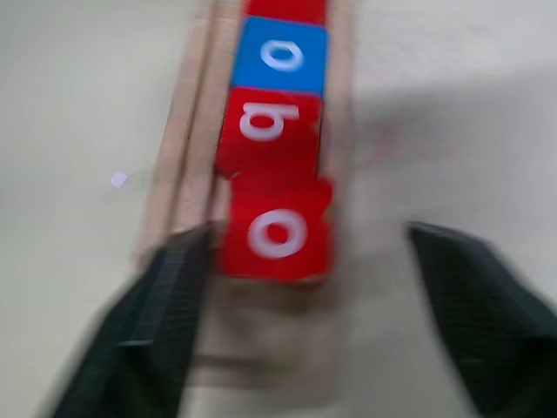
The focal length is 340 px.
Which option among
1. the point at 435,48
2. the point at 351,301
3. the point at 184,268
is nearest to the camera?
the point at 184,268

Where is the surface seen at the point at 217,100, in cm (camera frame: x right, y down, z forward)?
(-2.0, -3.8, 12.0)

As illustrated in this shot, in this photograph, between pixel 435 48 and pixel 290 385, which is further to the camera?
pixel 435 48

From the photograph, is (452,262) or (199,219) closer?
(452,262)

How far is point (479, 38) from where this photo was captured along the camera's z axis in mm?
141

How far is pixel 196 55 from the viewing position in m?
0.13

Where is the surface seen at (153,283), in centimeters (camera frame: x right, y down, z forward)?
(-2.4, 1.5, 6.9)

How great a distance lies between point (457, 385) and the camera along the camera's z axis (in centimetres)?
9.2

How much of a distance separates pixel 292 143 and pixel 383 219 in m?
0.04

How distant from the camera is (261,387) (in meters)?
0.09

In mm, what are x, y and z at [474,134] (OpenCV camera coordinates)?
(74, -28, 126)

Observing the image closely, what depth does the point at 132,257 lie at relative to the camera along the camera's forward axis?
0.346 feet

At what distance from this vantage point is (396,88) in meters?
0.13

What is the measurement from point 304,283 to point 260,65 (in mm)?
76

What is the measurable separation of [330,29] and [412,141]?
2.17 inches

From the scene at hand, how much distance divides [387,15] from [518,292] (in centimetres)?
12.4

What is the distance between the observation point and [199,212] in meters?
0.11

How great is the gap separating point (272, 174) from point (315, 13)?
7.4 cm

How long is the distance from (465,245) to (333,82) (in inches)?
3.03

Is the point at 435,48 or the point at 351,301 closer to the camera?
the point at 351,301

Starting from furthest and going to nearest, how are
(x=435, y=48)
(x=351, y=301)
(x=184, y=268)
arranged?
(x=435, y=48) → (x=351, y=301) → (x=184, y=268)

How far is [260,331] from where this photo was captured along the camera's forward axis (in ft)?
0.32

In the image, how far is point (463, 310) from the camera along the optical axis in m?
0.07
